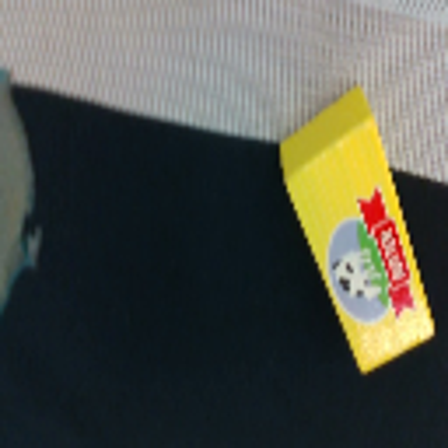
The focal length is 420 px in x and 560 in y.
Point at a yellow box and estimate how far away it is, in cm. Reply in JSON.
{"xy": [337, 180], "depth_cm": 15.6}
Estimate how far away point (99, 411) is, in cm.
22.5
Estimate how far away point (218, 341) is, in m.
0.206
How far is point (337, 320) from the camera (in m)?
0.202
